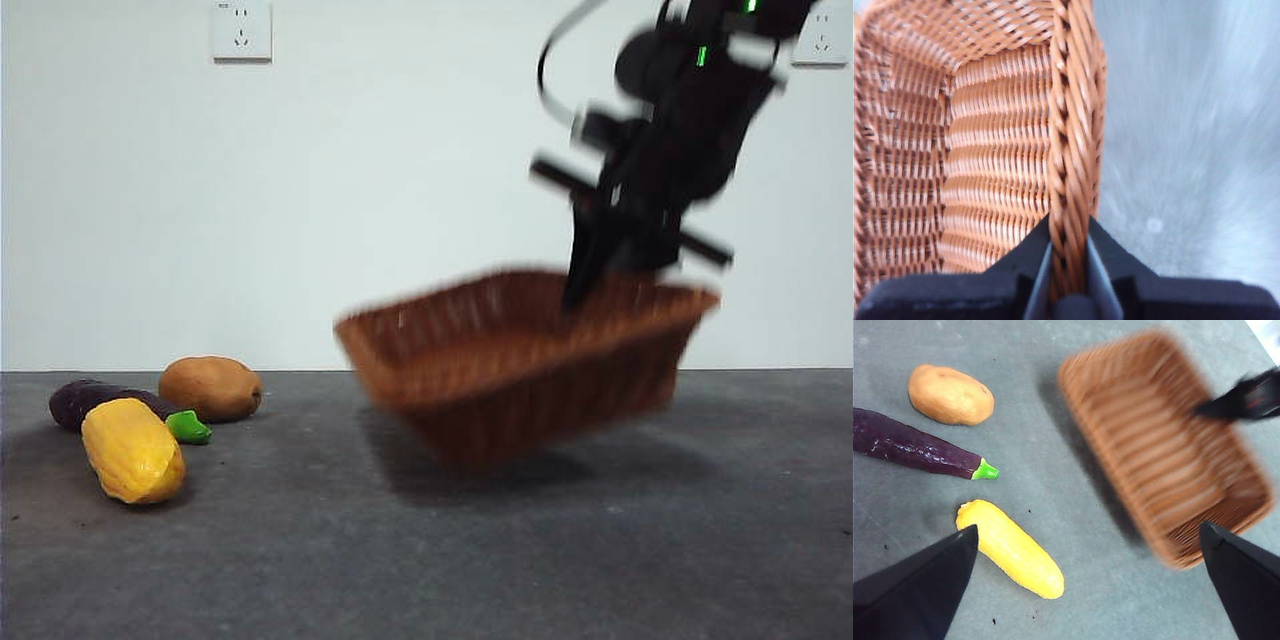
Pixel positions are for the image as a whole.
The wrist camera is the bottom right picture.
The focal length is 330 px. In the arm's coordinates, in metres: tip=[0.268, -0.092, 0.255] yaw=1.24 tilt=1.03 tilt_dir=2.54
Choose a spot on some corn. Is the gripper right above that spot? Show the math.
Corn: at (1008, 547)
Where the gripper would land: (986, 630)
Error right in the picture ≈ 0.002 m
Error up in the picture ≈ 0.068 m
Picture right, in the arm's axes = (cos(yaw), sin(yaw)) = (cos(1.24), sin(1.24)) = (0.325, 0.946)
Picture up, in the arm's axes = (-sin(yaw), cos(yaw)) = (-0.946, 0.325)
Move = error right · picture right + error up · picture up = 0.002 · (0.325, 0.946) + 0.068 · (-0.946, 0.325) = (-0.064, 0.024) m
New position = tip + move = (0.268, -0.092) + (-0.064, 0.024) = (0.204, -0.068) m
Length of the move = √((-0.064)² + 0.024²) = 0.068 m
Lined up (within 0.02 m)? 0.068 ≥ 0.02, so no
